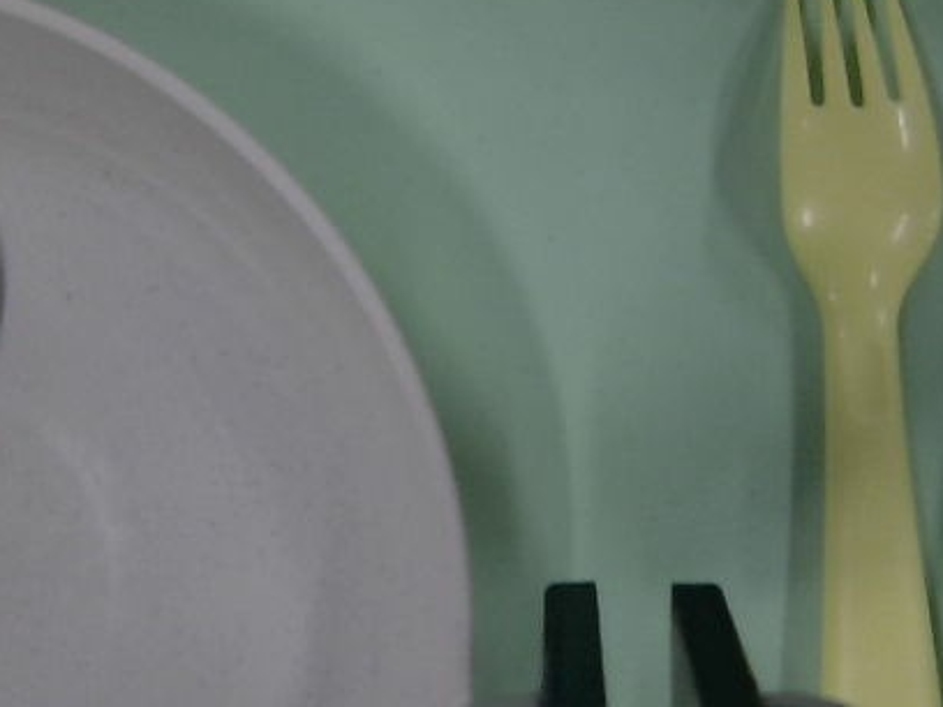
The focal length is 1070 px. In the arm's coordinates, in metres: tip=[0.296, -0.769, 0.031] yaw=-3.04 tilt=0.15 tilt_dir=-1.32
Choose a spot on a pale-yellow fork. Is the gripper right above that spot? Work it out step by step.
Pale-yellow fork: pixel (860, 380)
Going straight down, the gripper lands at: (626, 605)
Offset right in the picture ≈ 0.040 m
Offset up in the picture ≈ 0.039 m
Picture right, in the arm's axes = (cos(yaw), sin(yaw)) = (cos(-3.04), sin(-3.04)) = (-0.995, -0.101)
Picture up, in the arm's axes = (-sin(yaw), cos(yaw)) = (0.101, -0.995)
Move = offset right · picture right + offset up · picture up = 0.040 · (-0.995, -0.101) + 0.039 · (0.101, -0.995) = (-0.036, -0.043) m
Target = tip + move = (0.296, -0.769) + (-0.036, -0.043) = (0.260, -0.812) m
Distance to move = √((-0.036)² + (-0.043)²) = 0.056 m
Lined up (within 0.02 m)? 0.056 ≥ 0.02, so no
